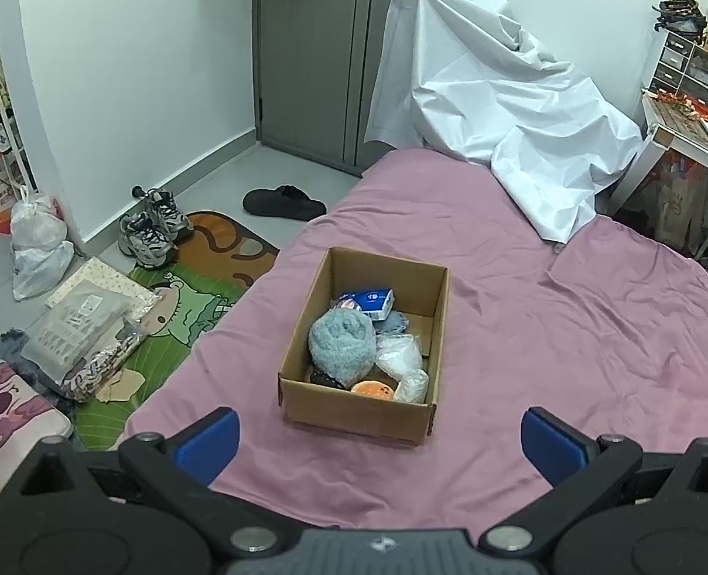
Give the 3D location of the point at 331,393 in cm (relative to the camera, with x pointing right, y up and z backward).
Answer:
(-2.2, -9.9, -39.8)

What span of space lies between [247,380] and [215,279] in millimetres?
797

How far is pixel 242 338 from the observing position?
535 mm

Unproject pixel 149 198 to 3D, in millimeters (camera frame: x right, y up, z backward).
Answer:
(-676, 297, -1306)

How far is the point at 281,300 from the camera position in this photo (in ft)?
1.916

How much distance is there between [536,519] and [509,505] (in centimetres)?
40.2

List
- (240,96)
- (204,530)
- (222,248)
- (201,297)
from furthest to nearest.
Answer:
(240,96)
(222,248)
(201,297)
(204,530)

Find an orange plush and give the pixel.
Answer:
(372, 388)

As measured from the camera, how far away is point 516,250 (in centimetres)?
68.2

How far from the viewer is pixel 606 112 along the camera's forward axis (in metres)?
0.785

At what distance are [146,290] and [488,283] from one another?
3.160ft

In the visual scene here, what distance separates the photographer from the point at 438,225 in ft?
2.346

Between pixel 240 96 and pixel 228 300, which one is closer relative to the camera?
pixel 228 300

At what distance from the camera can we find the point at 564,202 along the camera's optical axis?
0.782 meters

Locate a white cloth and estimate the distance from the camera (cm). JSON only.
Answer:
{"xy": [504, 122], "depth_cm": 89.4}

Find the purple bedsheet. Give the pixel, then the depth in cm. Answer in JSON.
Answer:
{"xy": [592, 327], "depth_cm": 56.9}

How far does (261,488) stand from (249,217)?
3.763ft

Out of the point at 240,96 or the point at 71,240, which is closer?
the point at 71,240

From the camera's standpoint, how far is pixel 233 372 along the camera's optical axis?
0.501 meters

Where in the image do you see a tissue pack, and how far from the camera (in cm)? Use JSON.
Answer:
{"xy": [369, 303], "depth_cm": 53.3}

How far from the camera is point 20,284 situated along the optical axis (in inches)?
43.22
